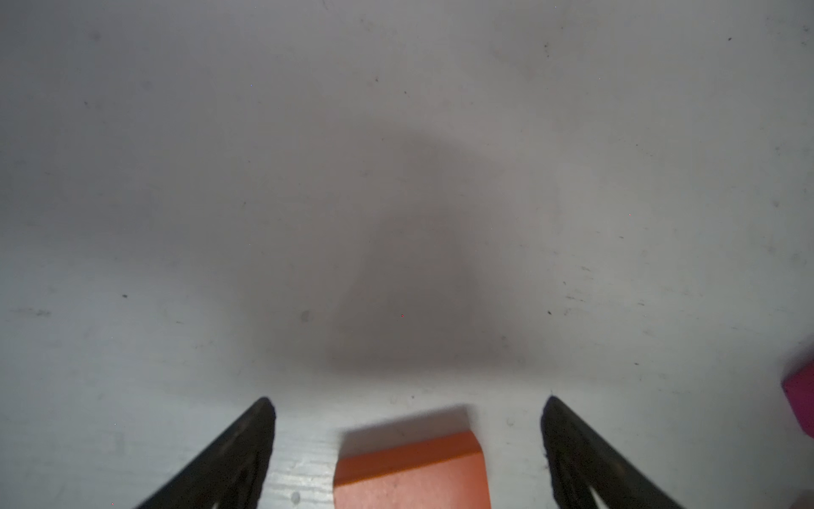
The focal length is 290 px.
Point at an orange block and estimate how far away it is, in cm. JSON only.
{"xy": [412, 476], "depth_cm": 11.1}
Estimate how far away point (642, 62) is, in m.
0.15
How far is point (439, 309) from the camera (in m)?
0.13
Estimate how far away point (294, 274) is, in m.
0.12
